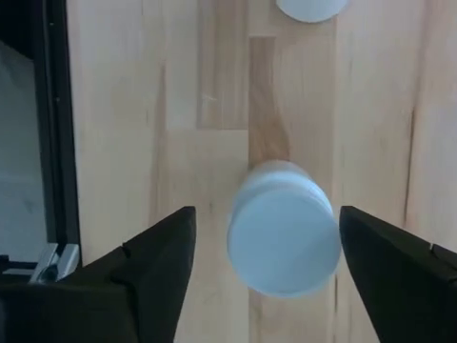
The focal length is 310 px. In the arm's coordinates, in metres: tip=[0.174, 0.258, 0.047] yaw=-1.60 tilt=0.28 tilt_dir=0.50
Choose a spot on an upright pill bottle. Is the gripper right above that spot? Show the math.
Upright pill bottle: at (283, 229)
Where the gripper would land: (274, 223)
Error right in the picture ≈ 0.003 m
Error up in the picture ≈ 0.000 m
Picture right, in the arm's axes = (cos(yaw), sin(yaw)) = (cos(-1.60), sin(-1.60)) = (-0.029, -1.000)
Picture up, in the arm's axes = (-sin(yaw), cos(yaw)) = (1.000, -0.029)
Move = error right × picture right + error up × picture up = 0.003 × (-0.029, -1.000) + 0.000 × (1.000, -0.029) = (0.000, -0.003) m
Target = tip + move = (0.174, 0.258) + (0.000, -0.003) = (0.174, 0.255) m
Distance to move = √(0.000² + (-0.003)²) = 0.003 m
Lined up (within 0.02 m)? 0.003 < 0.02, so yes
